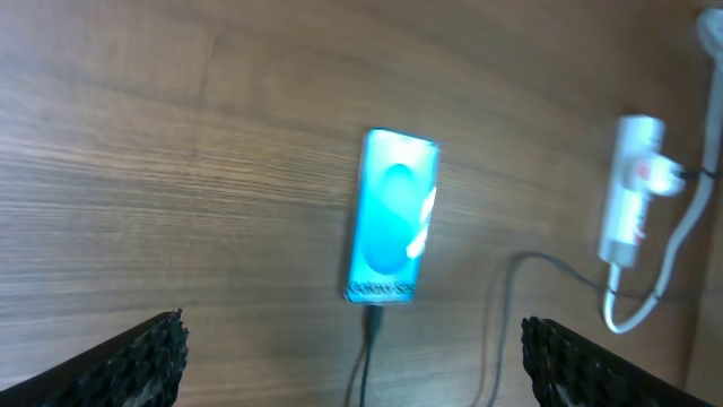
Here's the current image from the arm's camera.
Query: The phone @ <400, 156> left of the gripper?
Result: No
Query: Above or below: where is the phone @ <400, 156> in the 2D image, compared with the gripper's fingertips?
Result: Above
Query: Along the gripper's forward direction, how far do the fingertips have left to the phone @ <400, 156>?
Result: 22 centimeters
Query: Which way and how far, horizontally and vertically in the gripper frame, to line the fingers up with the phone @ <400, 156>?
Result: Right by 3 centimeters; down by 3 centimeters
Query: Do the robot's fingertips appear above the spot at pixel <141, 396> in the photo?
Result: Yes
